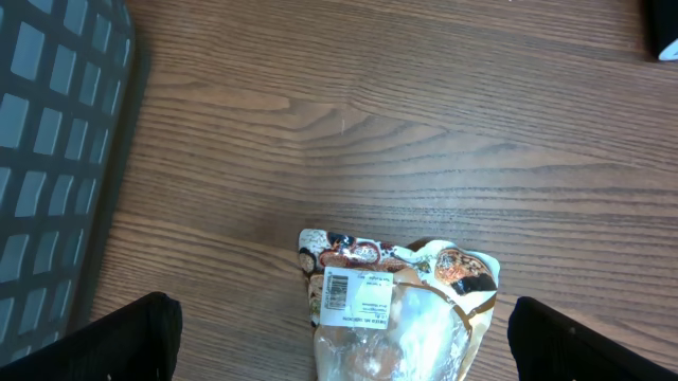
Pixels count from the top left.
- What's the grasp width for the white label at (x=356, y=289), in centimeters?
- around 4.9 centimeters
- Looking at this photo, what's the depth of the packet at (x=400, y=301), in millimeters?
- around 246 millimeters
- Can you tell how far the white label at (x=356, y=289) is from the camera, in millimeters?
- around 242 millimeters
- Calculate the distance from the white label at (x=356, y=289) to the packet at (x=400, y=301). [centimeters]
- around 3.4 centimeters
